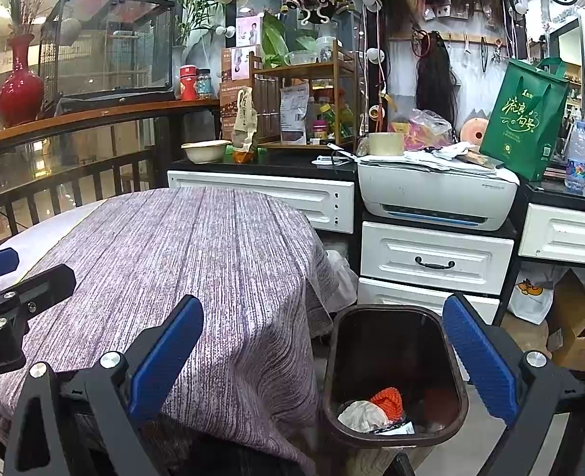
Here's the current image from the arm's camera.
Question: Depth estimate for point (436, 421), please. In inches, please.
Answer: About 16.0 in.

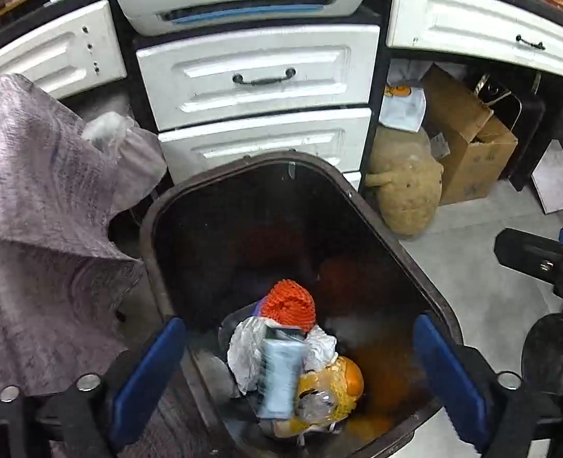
Question: Depth estimate for point (228, 329), please. In inches, please.
Answer: About 20.8 in.

